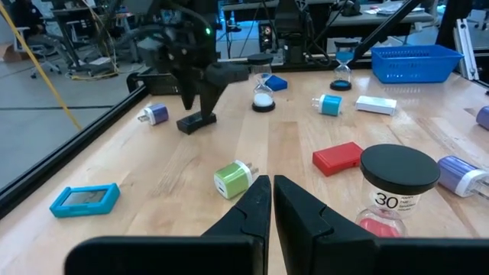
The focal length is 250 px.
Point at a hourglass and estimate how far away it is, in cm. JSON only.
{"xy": [345, 45], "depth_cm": 49.0}
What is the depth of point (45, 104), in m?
2.84
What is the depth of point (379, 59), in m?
0.53
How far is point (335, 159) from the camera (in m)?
0.30
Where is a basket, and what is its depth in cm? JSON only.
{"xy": [408, 64], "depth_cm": 50.0}
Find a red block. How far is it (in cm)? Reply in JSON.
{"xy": [338, 157], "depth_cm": 30.5}
